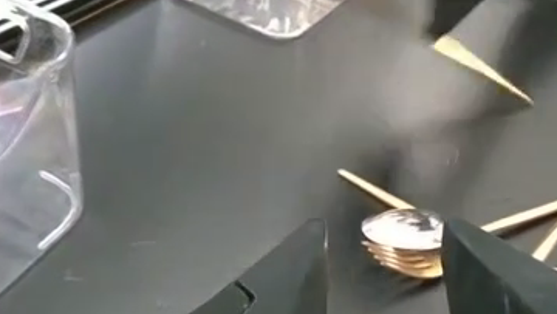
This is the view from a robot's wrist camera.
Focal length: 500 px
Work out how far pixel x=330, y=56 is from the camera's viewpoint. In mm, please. 434
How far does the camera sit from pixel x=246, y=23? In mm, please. 452
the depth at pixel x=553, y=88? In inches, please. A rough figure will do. 17
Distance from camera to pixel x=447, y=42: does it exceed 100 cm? no
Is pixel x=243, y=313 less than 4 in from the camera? yes
